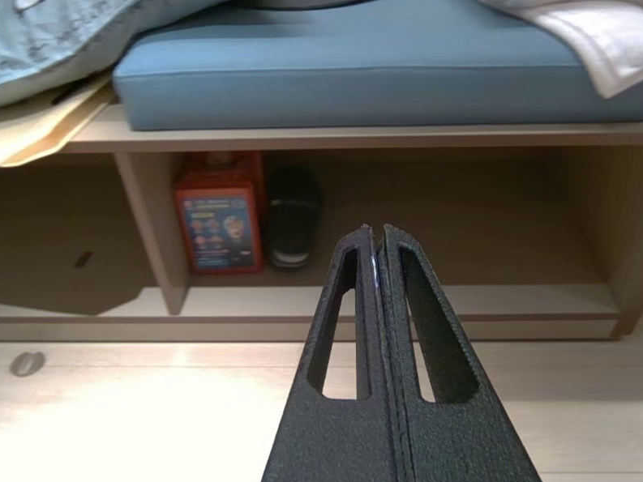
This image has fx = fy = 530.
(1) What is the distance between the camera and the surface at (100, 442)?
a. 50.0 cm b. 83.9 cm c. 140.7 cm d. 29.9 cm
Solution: b.
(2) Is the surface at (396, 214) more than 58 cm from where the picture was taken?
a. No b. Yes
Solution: b.
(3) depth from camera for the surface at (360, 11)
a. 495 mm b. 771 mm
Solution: b.
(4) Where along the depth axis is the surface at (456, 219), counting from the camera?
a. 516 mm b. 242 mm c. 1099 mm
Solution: c.
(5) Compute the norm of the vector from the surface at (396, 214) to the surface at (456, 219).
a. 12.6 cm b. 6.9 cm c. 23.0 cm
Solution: a.
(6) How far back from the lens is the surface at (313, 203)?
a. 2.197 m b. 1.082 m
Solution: b.
